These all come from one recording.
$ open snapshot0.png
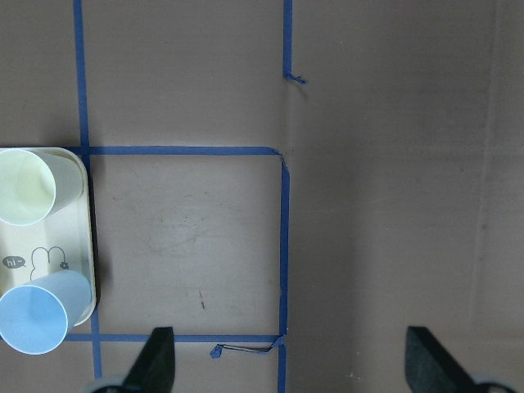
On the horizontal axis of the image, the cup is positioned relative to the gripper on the left.
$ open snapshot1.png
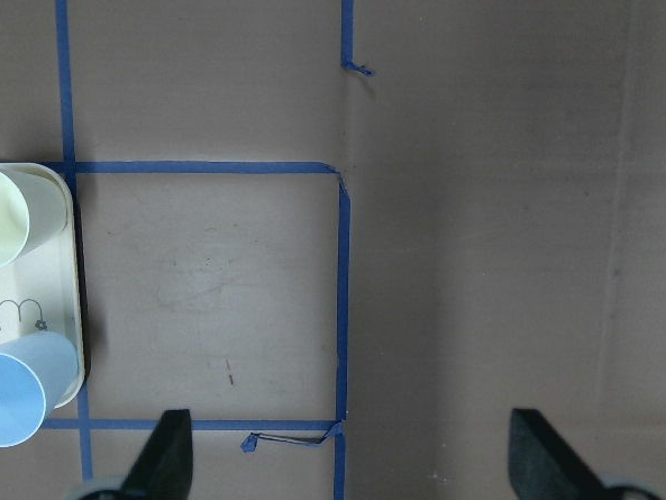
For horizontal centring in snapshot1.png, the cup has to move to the right.
